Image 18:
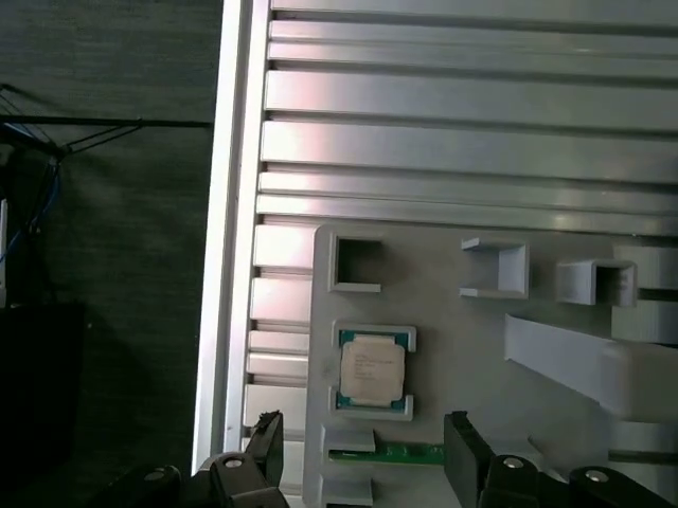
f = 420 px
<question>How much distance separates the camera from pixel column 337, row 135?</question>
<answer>31.7 centimetres</answer>
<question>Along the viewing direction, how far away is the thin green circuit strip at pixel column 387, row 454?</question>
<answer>28.0 centimetres</answer>
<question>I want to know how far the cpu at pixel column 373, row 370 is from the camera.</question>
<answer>28.8 centimetres</answer>
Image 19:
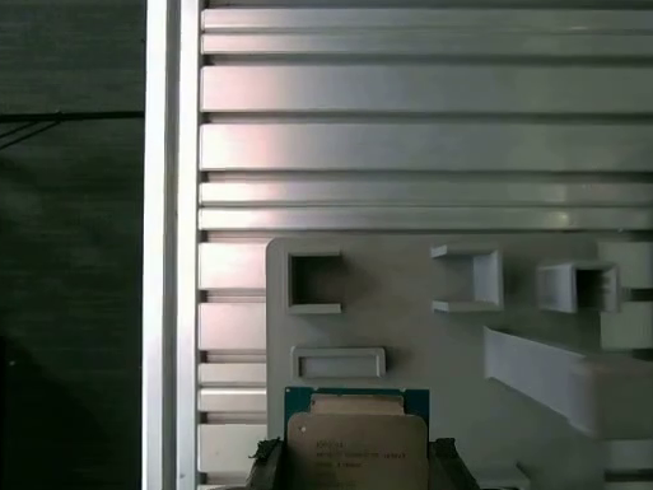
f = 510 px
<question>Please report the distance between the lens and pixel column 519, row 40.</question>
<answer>34.5 centimetres</answer>
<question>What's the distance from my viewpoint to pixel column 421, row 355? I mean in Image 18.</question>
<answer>30.2 centimetres</answer>
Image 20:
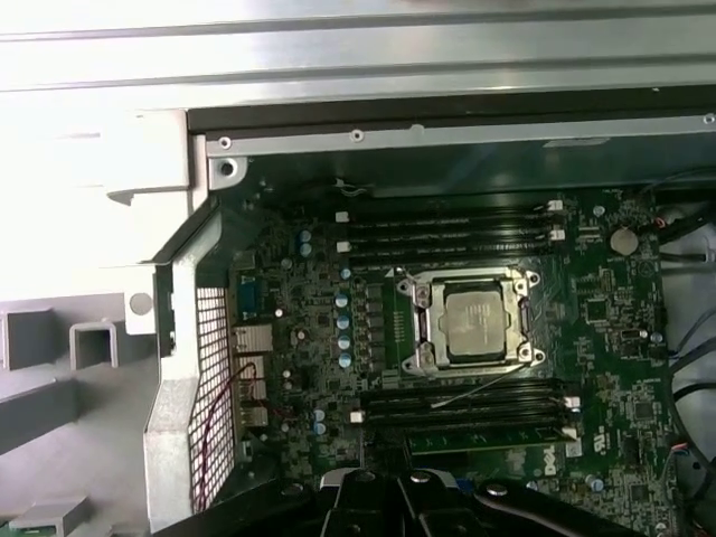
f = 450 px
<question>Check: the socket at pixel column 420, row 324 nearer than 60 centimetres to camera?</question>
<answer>yes</answer>
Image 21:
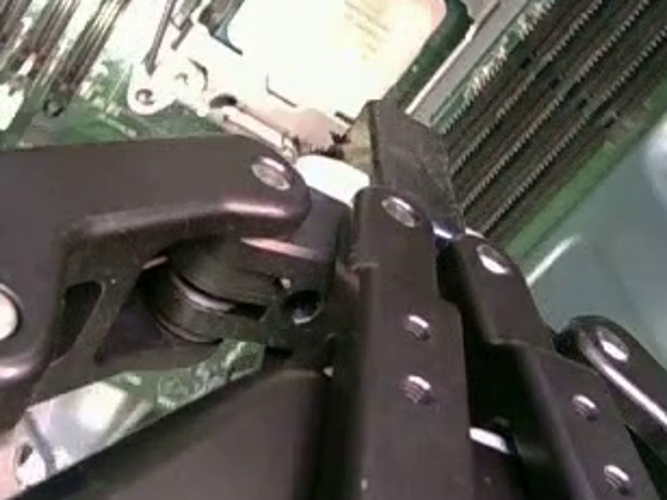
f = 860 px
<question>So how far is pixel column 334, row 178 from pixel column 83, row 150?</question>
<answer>4.9 centimetres</answer>
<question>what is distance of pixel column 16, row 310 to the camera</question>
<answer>7.0 centimetres</answer>
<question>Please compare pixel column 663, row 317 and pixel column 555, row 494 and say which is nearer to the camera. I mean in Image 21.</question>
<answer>pixel column 555, row 494</answer>
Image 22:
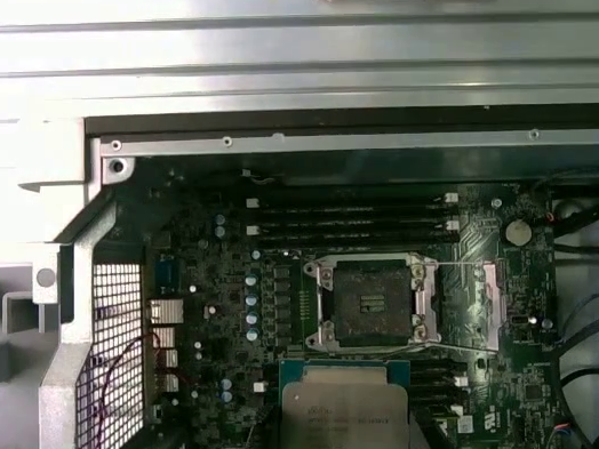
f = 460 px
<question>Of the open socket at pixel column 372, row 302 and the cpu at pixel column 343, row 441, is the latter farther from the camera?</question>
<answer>no</answer>
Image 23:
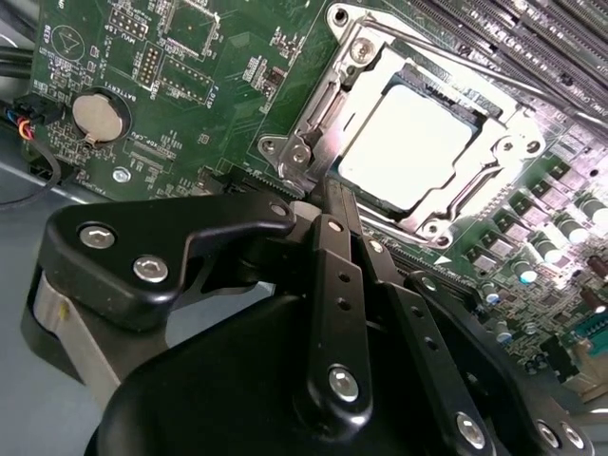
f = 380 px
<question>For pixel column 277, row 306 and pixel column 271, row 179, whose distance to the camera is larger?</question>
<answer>pixel column 271, row 179</answer>
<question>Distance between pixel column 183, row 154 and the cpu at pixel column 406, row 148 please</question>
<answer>9.4 centimetres</answer>
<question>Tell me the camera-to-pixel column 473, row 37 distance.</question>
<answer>13.1 centimetres</answer>
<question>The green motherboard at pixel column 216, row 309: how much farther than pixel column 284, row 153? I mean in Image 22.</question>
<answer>13.1 centimetres</answer>
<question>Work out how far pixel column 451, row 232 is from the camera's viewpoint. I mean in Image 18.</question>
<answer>30.6 centimetres</answer>
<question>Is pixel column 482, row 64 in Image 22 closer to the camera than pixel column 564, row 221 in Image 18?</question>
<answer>no</answer>
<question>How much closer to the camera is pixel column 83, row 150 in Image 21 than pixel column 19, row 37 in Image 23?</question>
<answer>6.0 centimetres</answer>
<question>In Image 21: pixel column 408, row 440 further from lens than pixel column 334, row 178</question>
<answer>no</answer>
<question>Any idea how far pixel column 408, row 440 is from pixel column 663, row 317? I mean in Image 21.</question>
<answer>14.7 centimetres</answer>
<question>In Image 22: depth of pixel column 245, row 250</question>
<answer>34.9 centimetres</answer>
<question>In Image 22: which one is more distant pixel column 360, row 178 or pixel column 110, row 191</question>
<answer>pixel column 360, row 178</answer>
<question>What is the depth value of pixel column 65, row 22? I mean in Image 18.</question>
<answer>122.5 centimetres</answer>
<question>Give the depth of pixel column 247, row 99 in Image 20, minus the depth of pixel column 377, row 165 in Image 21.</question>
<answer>20.0 centimetres</answer>
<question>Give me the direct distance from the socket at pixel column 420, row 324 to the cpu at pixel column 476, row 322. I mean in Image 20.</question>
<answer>3.9 centimetres</answer>
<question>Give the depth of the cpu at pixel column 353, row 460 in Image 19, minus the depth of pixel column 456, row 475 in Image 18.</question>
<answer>2.1 centimetres</answer>
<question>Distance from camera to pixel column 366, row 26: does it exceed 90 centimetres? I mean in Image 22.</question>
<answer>no</answer>
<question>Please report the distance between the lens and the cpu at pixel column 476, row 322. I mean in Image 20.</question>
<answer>30.8 centimetres</answer>
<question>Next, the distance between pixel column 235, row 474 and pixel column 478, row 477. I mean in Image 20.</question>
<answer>16.6 centimetres</answer>
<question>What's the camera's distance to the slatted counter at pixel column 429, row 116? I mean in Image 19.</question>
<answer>34.4 centimetres</answer>
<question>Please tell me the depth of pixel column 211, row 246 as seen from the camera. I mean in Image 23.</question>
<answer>9.3 centimetres</answer>
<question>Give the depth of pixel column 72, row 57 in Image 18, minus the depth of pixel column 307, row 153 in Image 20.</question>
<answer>104.7 centimetres</answer>
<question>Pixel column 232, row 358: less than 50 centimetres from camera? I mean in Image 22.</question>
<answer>yes</answer>
